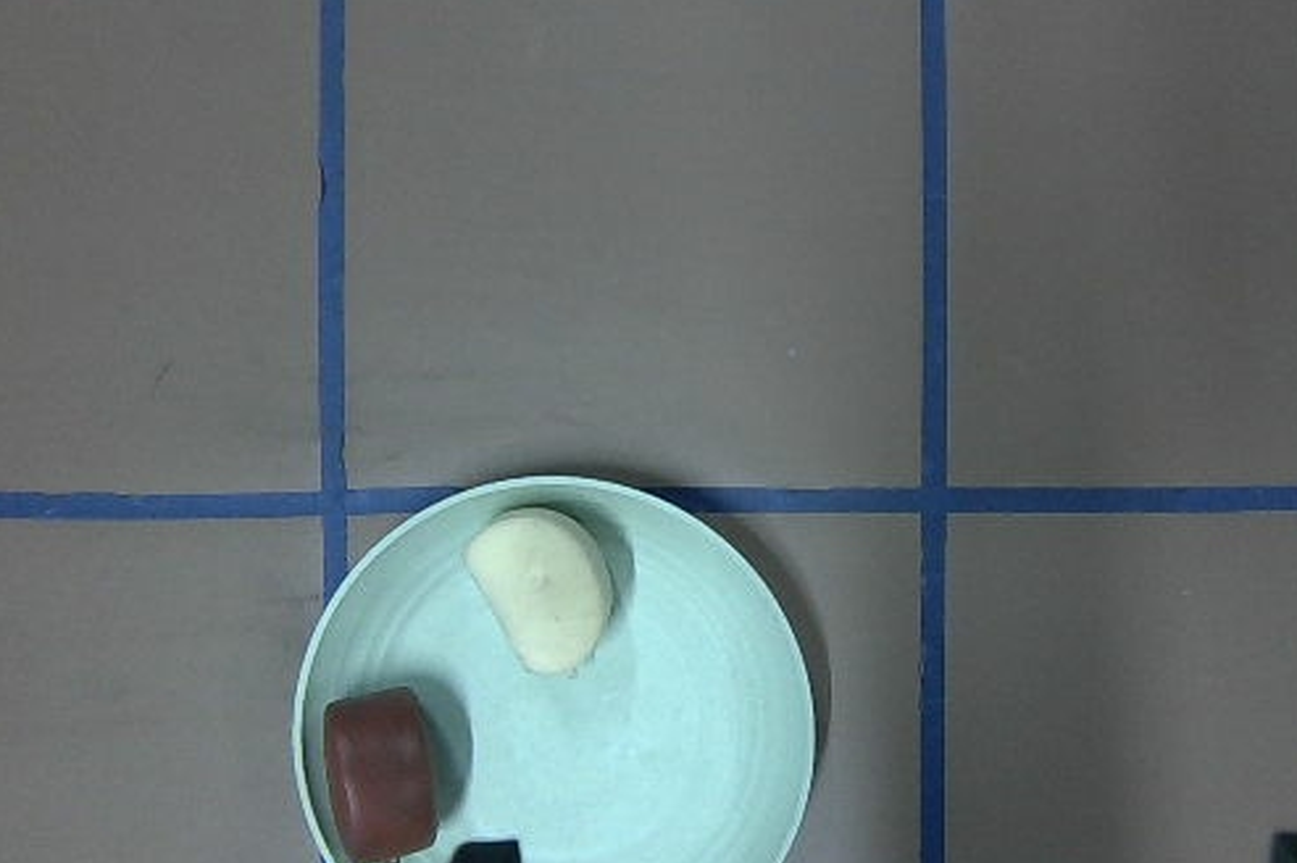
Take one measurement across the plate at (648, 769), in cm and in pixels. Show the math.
Physical span: about 20.0 cm
Opposite edges: (314, 637), (798, 823)
Span in the image = sqrt((798 - 314)^2 + (823 - 637)^2) = 519 px
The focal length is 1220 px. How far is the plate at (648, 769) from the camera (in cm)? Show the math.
Distance from the camera = focal length * physical span / span in the image = 1220 * 20.0 / 519 = 47.0 cm
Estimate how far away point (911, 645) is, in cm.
49.0
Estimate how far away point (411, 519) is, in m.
0.47
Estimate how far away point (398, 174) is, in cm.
49.0
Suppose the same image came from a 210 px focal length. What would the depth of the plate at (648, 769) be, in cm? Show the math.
Distance from the camera = focal length * physical span / span in the image = 210 * 20.0 / 519 = 8.1 cm
